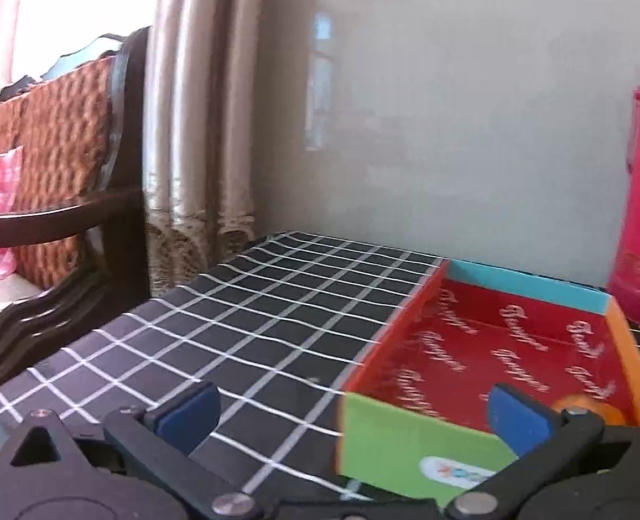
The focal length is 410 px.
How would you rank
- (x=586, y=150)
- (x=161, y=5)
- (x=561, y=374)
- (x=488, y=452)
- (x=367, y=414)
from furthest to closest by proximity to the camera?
(x=161, y=5)
(x=586, y=150)
(x=561, y=374)
(x=367, y=414)
(x=488, y=452)

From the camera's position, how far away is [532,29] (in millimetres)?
464

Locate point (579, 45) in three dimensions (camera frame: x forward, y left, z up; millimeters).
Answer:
(438, -352, 311)

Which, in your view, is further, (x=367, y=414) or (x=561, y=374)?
(x=561, y=374)

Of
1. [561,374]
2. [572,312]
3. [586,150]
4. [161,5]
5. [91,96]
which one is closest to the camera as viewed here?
[561,374]

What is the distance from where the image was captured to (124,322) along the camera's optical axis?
35.2cm

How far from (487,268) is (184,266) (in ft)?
1.487

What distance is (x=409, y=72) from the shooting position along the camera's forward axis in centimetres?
56.4

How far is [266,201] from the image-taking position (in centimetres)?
72.5

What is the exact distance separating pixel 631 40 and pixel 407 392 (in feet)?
1.862

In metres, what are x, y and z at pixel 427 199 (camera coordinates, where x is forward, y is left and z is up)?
(0.598, -0.159, 0.091)

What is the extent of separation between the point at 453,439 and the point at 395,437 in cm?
2.7

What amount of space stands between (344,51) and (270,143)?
202 mm

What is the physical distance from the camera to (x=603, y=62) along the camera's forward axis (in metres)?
0.427

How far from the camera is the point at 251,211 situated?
2.234ft

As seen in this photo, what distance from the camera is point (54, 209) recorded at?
1.765 ft

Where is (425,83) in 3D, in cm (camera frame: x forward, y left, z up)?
(55.7, -14.9, 26.2)

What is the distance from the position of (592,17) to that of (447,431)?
59.2 cm

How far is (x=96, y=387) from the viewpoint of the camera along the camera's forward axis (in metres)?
0.260

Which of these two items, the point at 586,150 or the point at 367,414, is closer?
the point at 367,414

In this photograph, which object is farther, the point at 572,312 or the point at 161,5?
the point at 161,5

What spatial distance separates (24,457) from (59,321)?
25.59 inches

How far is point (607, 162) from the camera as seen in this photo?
46.1cm
